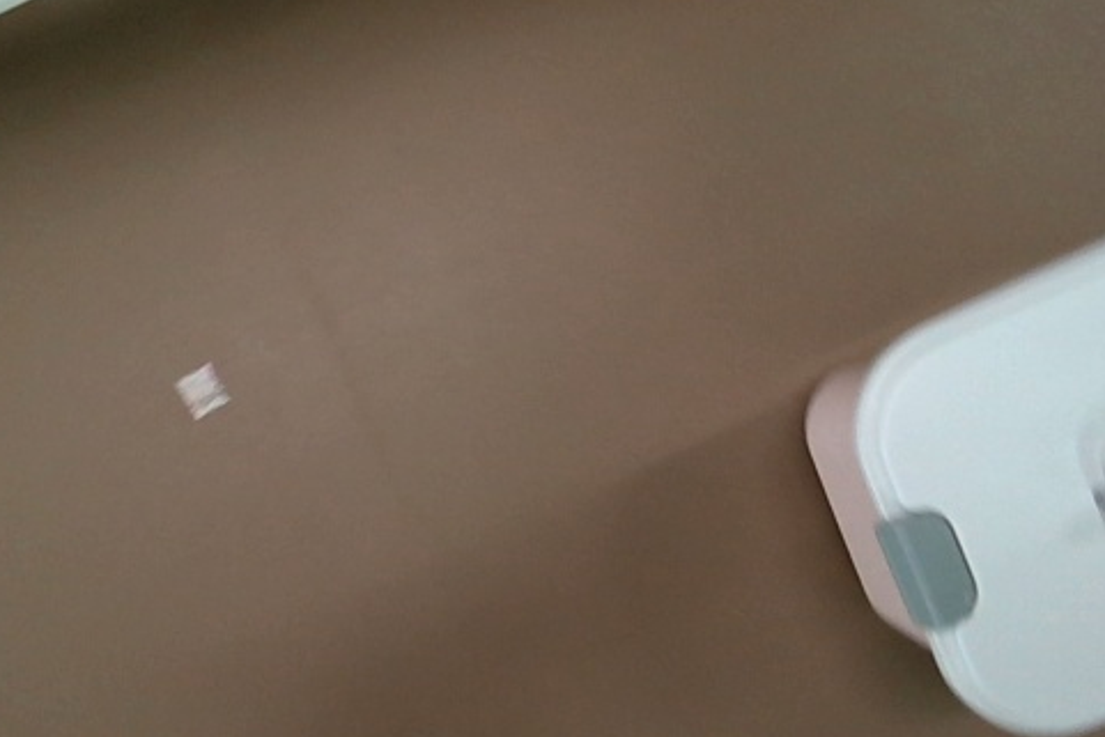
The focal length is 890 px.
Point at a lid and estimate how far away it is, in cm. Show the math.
Location: (1023, 419)
Endpoints: (1020, 281), (1020, 731)
Size in the image = 731 - 281 = 450 px
True size: about 23.2 cm
Distance from the camera = focal length * true size / size in the image = 890 * 23.2 / 450 = 45.9 cm
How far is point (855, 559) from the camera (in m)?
0.56
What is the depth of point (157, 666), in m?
0.56
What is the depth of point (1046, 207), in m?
0.56
